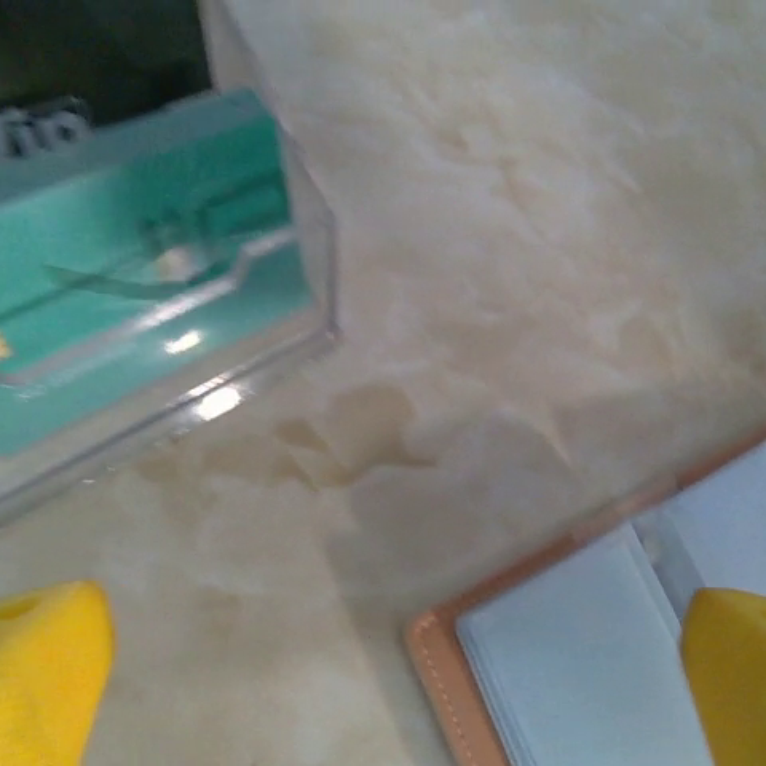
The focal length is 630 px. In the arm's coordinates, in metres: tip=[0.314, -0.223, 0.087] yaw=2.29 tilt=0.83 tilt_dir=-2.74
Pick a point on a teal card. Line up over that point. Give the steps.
Teal card: at (98, 296)
Spot straight below the gripper: (302, 607)
Error right in the picture ~ -0.055 m
Error up in the picture ~ 0.064 m
Picture right, in the arm's axes = (cos(yaw), sin(yaw)) = (cos(2.29), sin(2.29)) = (-0.659, 0.752)
Picture up, in the arm's axes = (-sin(yaw), cos(yaw)) = (-0.752, -0.659)
Move = error right * picture right + error up * picture up = -0.055 * (-0.659, 0.752) + 0.064 * (-0.752, -0.659) = (-0.012, -0.084) m
Target = tip + move = (0.314, -0.223) + (-0.012, -0.084) = (0.302, -0.307) m
Length of the move = sqrt((-0.012)**2 + (-0.084)**2) = 0.085 m
Lined up before the move (within 0.02 m)? 0.085 >= 0.02, so no
